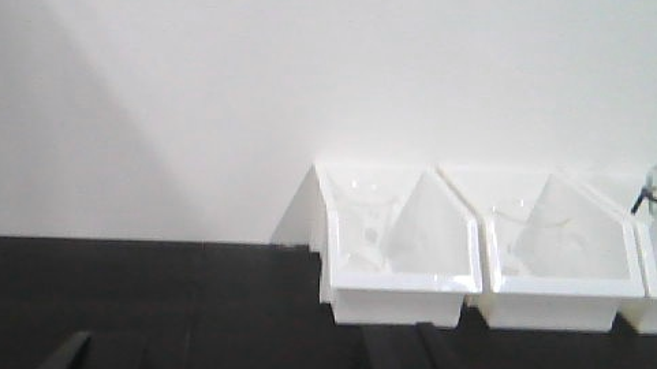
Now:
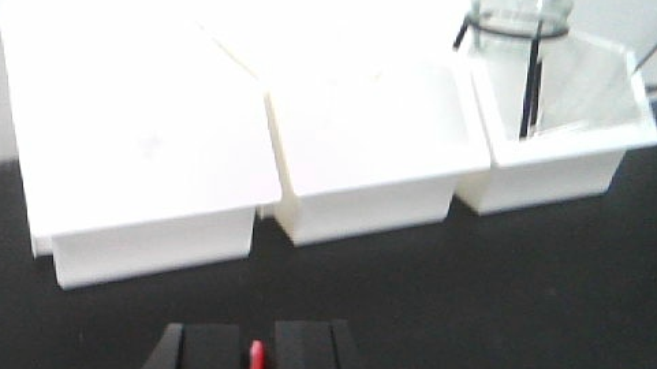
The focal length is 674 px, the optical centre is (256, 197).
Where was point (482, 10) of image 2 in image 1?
[653, 185]
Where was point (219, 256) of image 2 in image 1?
[435, 323]
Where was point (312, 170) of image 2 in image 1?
[506, 276]
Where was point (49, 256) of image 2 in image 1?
[329, 304]
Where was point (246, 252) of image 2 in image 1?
[454, 325]
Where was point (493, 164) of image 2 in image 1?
[647, 295]
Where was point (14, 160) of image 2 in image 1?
[306, 245]
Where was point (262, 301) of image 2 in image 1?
[461, 354]
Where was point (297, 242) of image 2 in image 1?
[491, 326]
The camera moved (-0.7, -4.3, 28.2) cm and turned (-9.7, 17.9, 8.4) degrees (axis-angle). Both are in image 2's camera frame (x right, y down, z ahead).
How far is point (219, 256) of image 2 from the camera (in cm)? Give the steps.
Same point in image 1: (435, 323)
Lens distortion: small
Corrected for the turn = (435, 323) rotated by (9.7, -17.9, -8.4) degrees = (227, 194)
Parallax in y = 194 - 256 = -62 px
Pixels from centre = 194 - 197 = -3 px
Depth = (focal length × move down - pixels from centre × move ahead) / parallax = (674 × (-4.3) - (-3) × 28.2) / (-62) = (-2898.2 - (-84.6)) / (-62) = -2813.6 / (-62) = 45.4 cm
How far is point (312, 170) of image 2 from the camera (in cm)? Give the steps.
Same point in image 1: (506, 276)
Lens distortion: small
Corrected for the turn = (506, 276) rotated by (9.7, -17.9, -8.4) degrees = (285, 140)
Parallax in y = 140 - 170 = -30 px
Pixels from centre = 140 - 197 = -57 px
Depth = (focal length × move down - pixels from centre × move ahead) / parallax = (674 × (-4.3) - (-57) × 28.2) / (-30) = (-2898.2 - (-1607.4)) / (-30) = -1290.8 / (-30) = 43.0 cm
